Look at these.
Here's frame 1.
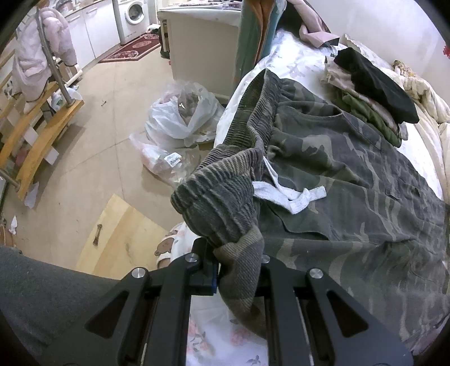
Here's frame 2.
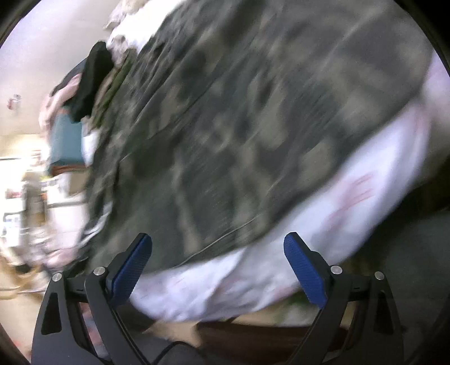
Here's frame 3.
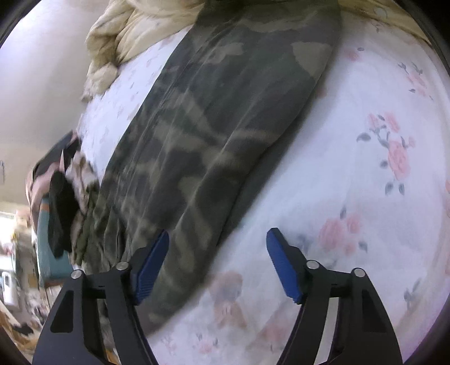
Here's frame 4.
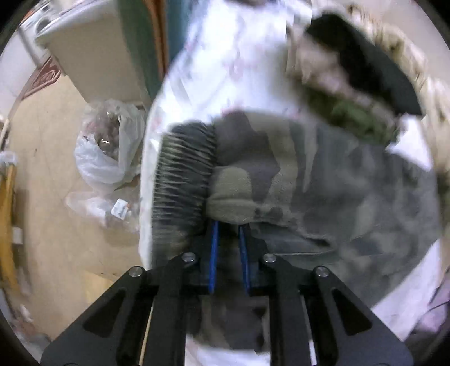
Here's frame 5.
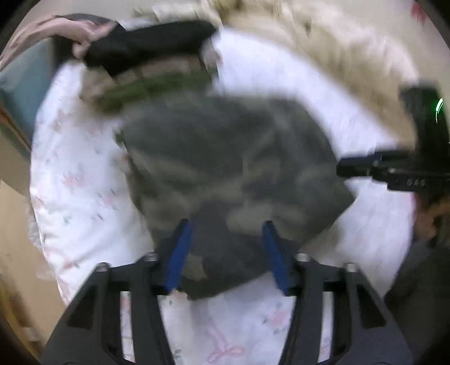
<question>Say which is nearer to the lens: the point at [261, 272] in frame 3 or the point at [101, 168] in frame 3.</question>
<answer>The point at [261, 272] in frame 3</answer>
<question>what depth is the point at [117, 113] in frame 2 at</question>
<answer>39.9 cm</answer>
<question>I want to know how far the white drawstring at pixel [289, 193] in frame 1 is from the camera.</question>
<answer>18.2 cm</answer>
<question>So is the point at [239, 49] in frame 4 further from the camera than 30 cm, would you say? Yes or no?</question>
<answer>No</answer>
